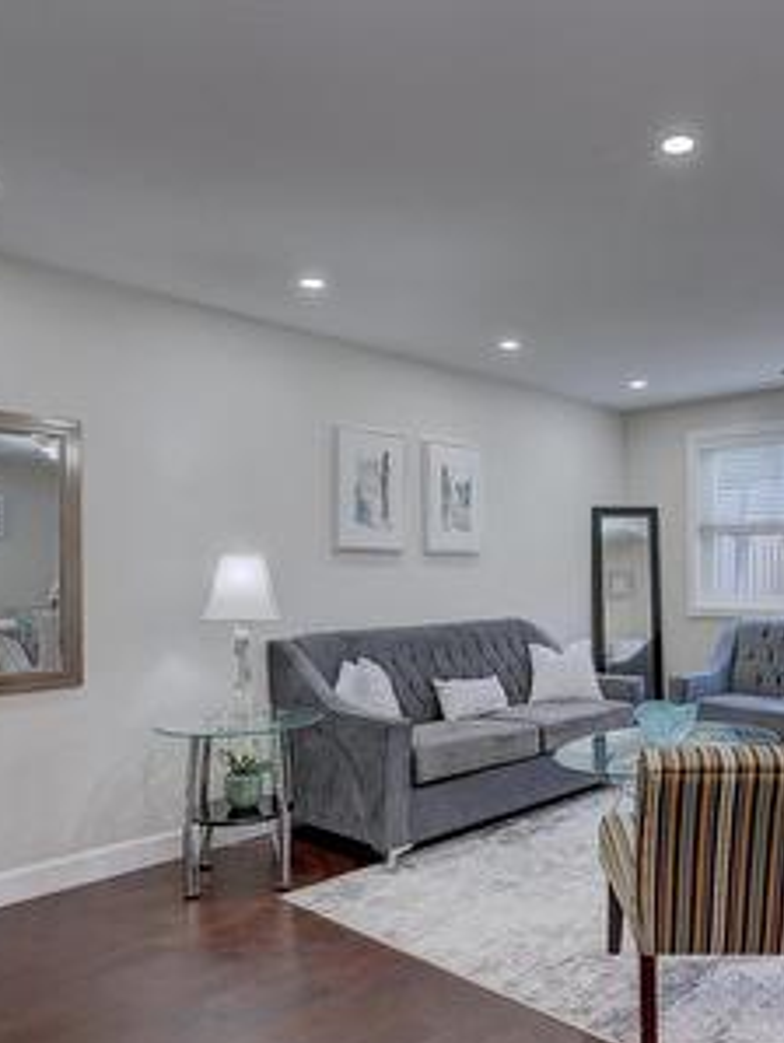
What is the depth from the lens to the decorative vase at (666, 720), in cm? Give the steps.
Edge pixels: (634, 722), (698, 722)
Physical size across the line of sight ≈ 27.7 cm
Size in pixels = 698 - 634 = 64 px
Focal length ≈ 850 px
Distance from the camera = focal length × physical size / size in pixels = 850 × 27.7 / 64 = 367.9 cm
